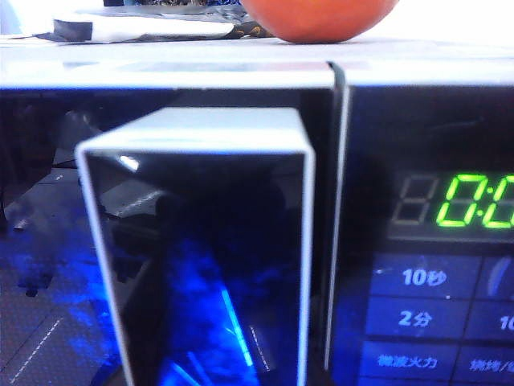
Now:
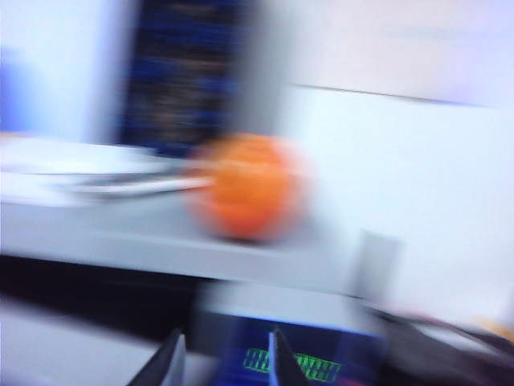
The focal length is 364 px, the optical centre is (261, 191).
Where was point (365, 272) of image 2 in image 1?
hidden
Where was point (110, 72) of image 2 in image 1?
out of view
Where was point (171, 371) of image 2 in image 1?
on the gripper
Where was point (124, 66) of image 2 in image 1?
out of view
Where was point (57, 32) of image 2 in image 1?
out of view
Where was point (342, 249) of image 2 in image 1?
hidden
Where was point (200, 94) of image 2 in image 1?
out of view
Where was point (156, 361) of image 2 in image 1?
on the gripper
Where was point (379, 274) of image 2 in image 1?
hidden
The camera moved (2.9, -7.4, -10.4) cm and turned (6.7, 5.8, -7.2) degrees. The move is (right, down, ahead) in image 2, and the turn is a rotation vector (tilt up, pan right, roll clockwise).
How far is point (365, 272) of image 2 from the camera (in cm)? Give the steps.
In image 1: hidden, so can't triangulate
Depth by eye: about 66.2 cm
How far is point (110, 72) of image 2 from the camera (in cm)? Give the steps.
In image 1: out of view, so can't triangulate
Depth by eye: about 66.1 cm
